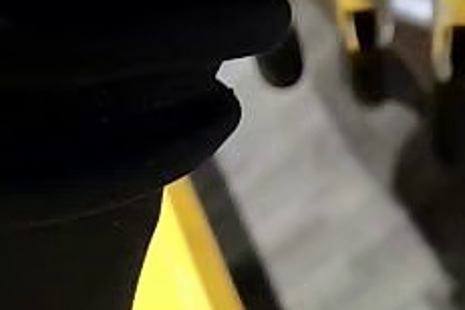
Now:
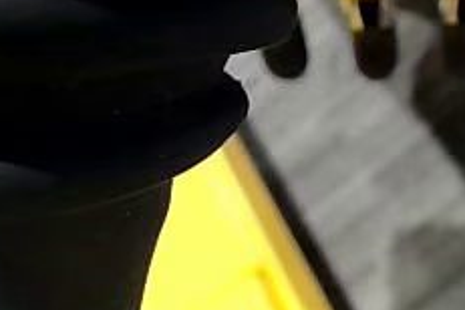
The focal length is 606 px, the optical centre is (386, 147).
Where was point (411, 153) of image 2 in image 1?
[390, 238]
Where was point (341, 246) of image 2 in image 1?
out of view
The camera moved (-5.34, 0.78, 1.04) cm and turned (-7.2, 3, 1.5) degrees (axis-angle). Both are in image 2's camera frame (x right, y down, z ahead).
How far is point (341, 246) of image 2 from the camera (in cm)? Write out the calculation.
Same point in image 1: out of view, so can't triangulate
Depth by eye ≈ 61.6 cm
